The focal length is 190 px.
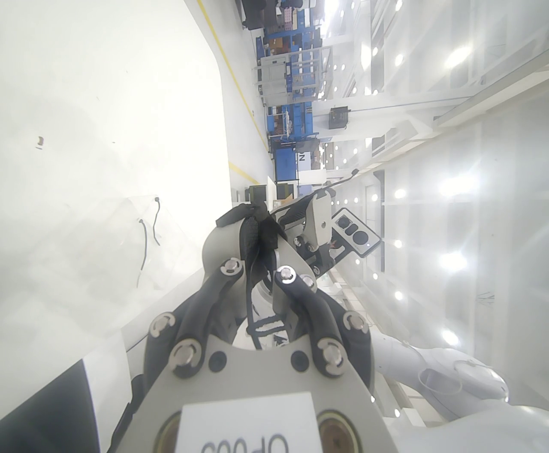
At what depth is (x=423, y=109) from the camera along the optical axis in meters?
4.49

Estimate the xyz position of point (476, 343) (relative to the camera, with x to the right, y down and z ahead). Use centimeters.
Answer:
(392.8, 219.6, 354.1)

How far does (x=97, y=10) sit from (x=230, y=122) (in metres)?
2.81

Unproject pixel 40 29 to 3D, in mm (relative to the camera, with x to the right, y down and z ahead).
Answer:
(-203, -177, 174)

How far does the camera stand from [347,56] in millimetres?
5303

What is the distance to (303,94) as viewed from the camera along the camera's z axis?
5.04 m

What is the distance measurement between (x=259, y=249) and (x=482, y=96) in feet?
19.14

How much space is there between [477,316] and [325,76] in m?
6.51

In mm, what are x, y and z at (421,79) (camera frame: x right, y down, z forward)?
(3605, -3332, 4386)

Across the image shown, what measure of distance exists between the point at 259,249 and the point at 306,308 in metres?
0.07

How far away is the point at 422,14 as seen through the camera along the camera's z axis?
4.06 metres

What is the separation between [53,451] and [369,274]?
6925mm

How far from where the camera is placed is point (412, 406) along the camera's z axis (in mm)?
3578

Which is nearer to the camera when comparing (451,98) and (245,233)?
(245,233)

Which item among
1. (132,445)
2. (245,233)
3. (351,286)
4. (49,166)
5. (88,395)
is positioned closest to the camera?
(132,445)

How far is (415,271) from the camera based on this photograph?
476.2 centimetres

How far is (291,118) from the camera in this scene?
561.1 centimetres

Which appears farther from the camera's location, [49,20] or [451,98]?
[451,98]

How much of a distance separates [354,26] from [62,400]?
303.12 inches

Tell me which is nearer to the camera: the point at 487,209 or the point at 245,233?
the point at 245,233

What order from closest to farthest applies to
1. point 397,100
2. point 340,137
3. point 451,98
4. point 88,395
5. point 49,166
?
point 49,166 < point 88,395 < point 451,98 < point 397,100 < point 340,137

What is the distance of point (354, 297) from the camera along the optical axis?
20.514 ft

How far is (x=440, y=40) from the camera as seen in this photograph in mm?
3973
